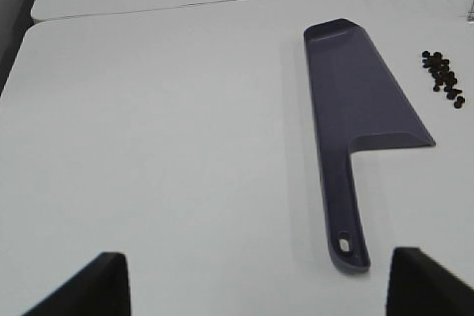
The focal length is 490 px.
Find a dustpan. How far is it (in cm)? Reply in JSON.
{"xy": [357, 108], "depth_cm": 49.3}
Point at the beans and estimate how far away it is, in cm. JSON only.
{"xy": [442, 76], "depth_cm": 51.6}
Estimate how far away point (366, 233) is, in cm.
40.3
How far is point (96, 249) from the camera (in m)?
0.411
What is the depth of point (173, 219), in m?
0.425
